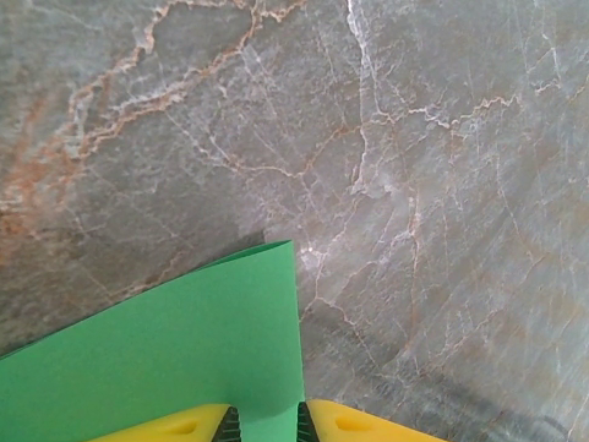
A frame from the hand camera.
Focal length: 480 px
The point at (3, 367) further away than the point at (453, 222)?
a: Yes b: No

b

In this picture, how far from the camera is the point at (486, 305)?
a: 15.6 cm b: 8.5 cm

a

Is the camera more than 10 cm away from the point at (196, 318)?
a: No b: Yes

a

How far does the point at (375, 292) lie from the point of view of this shot?
a: 23.6 cm b: 49.4 cm c: 11.3 cm

c

